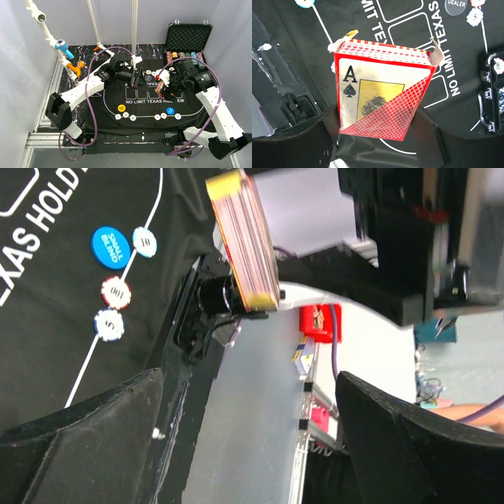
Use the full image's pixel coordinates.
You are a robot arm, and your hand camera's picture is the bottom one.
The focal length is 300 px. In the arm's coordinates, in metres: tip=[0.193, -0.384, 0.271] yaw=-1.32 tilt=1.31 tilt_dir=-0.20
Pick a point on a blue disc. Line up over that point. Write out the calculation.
Blue disc: at (109, 245)
Spot straight below the gripper: (16, 382)
Offset right in the picture ≈ 0.074 m
Offset up in the picture ≈ 0.168 m
Picture right, in the arm's axes = (cos(yaw), sin(yaw)) = (cos(-1.32), sin(-1.32)) = (0.248, -0.969)
Picture up, in the arm's axes = (-sin(yaw), cos(yaw)) = (0.969, 0.248)
Move = offset right · picture right + offset up · picture up = 0.074 · (0.248, -0.969) + 0.168 · (0.969, 0.248) = (0.181, -0.030) m
Goal = tip + move = (0.193, -0.384) + (0.181, -0.030) = (0.374, -0.414) m
Length of the move = √(0.181² + (-0.030)²) = 0.183 m
Lined up before the move (within 0.02 m)? 0.183 ≥ 0.02, so no
